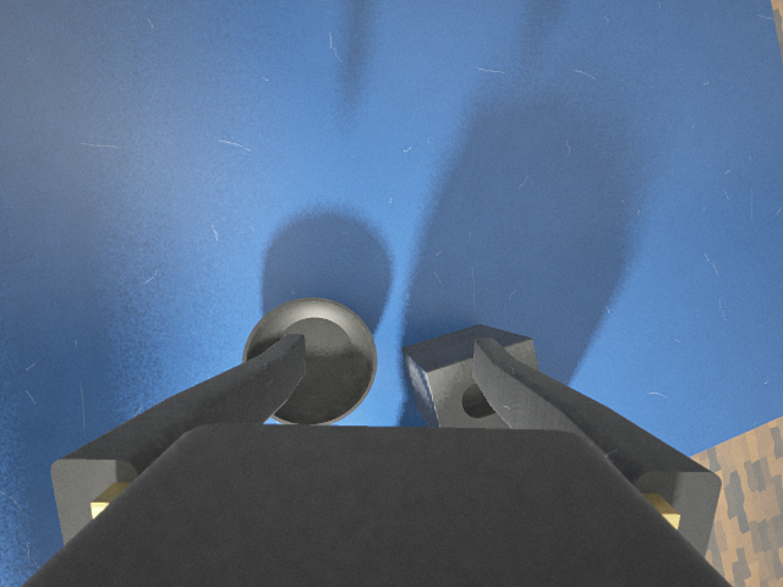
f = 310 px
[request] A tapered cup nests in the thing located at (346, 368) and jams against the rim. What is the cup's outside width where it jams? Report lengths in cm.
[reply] 7.9
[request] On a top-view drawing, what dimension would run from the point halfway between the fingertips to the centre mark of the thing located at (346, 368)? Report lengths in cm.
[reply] 4.5
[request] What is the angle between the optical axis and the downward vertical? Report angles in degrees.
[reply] 9
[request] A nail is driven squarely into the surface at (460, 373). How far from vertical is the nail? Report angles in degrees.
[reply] 0
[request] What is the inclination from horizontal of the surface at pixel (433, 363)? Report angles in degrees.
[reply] 89
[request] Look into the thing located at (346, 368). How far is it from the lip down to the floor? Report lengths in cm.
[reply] 2.0
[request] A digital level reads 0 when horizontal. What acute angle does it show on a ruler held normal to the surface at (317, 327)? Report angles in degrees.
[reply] 90
